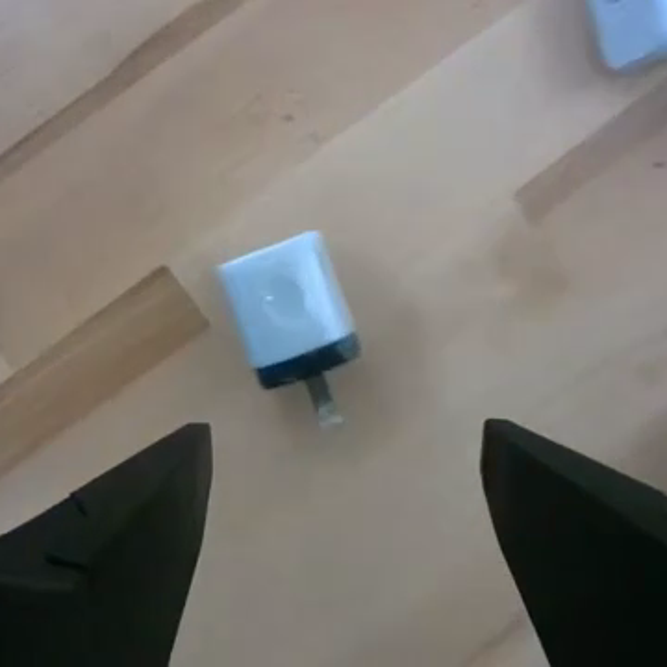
Q: How far in front of the end effector tip, along its axis, is the white cube-shaped plug?
A: 0.043 metres.
Q: Compute the lateral displacement of the white cube-shaped plug from the center of the fingertips.
A: 0.011 metres to the left.
